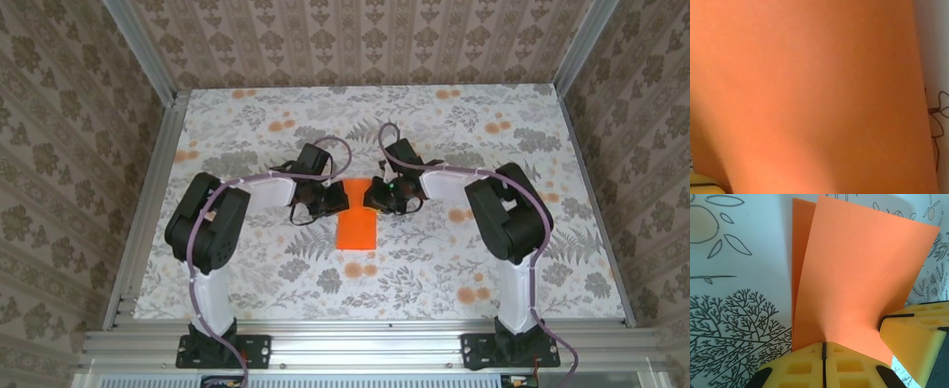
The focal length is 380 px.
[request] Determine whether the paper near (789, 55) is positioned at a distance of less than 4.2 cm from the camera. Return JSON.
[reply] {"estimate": false}
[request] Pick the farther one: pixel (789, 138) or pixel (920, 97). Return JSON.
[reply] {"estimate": "pixel (789, 138)"}
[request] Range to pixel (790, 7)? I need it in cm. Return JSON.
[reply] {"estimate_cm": 7.3}
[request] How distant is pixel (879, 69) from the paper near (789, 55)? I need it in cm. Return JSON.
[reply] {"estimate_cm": 2.0}
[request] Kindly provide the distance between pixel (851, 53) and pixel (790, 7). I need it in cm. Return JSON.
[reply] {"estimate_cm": 1.5}
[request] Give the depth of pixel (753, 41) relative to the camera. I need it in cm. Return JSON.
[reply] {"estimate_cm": 8.4}
